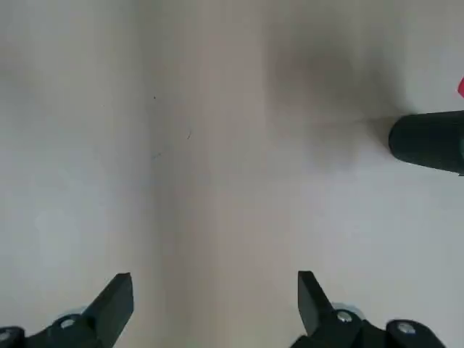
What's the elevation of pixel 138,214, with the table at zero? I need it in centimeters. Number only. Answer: 0.0
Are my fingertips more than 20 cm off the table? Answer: Yes.
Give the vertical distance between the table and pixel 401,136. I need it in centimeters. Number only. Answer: 4.4
